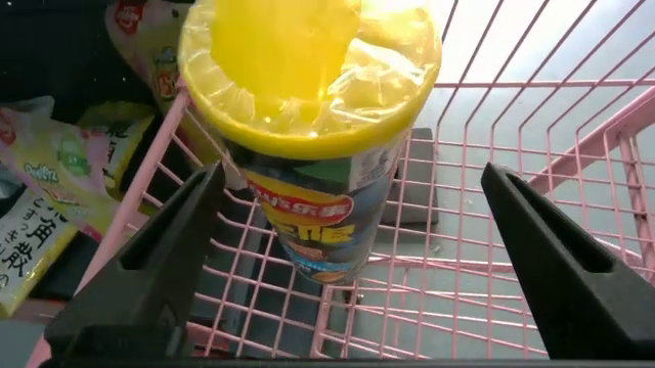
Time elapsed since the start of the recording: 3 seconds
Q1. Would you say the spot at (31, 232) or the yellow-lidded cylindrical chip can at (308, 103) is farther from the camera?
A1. The spot at (31, 232).

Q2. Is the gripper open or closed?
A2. It is open.

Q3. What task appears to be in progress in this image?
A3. A gripper appears to be picking up a packaged item from a wire basket or placing it there.

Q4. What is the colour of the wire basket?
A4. The wire basket is pink.

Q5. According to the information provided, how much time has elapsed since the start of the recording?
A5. 3 seconds

